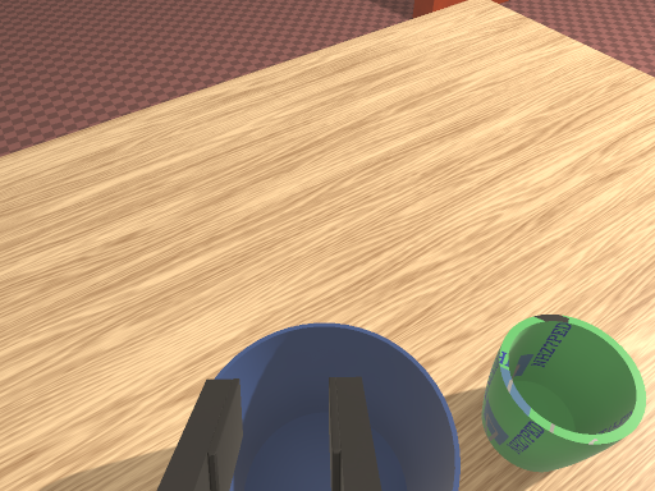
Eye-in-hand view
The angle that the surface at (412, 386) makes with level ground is 86°.
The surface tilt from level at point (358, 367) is 85°.
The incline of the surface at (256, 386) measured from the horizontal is 85°.
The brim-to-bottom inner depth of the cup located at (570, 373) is 5.1 cm.
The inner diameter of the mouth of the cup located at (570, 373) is 5.0 cm.
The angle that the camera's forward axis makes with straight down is 41°.
